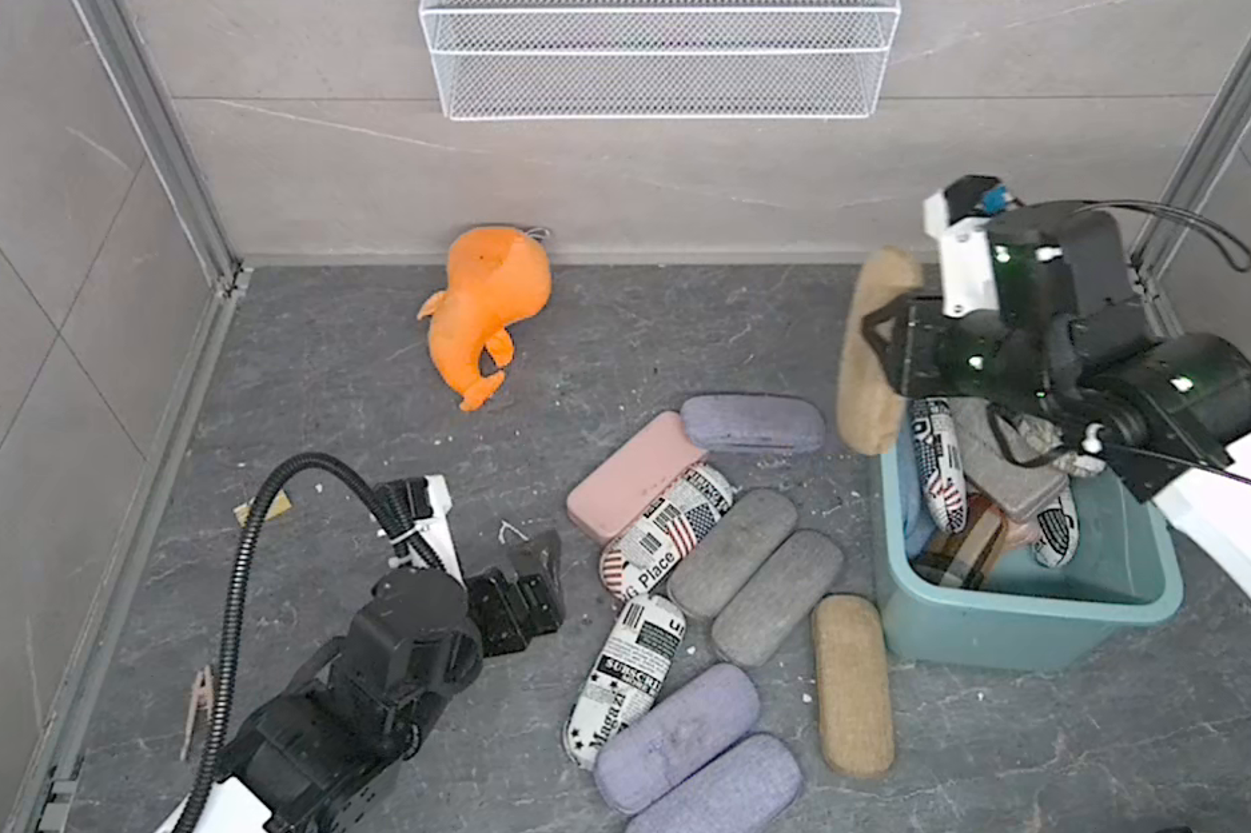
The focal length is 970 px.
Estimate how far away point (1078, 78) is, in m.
1.07
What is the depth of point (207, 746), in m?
0.53
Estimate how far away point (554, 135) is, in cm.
112.9
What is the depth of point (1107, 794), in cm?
83.2
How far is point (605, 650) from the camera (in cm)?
87.9
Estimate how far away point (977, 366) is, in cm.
60.4
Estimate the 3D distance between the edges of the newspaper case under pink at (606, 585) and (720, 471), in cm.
16.4
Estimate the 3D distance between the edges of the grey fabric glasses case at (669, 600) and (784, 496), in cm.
15.9
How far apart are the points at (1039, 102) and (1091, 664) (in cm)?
59.9
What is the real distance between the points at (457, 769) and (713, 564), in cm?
29.1
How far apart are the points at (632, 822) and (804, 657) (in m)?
0.22
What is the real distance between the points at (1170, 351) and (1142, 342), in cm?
1.6
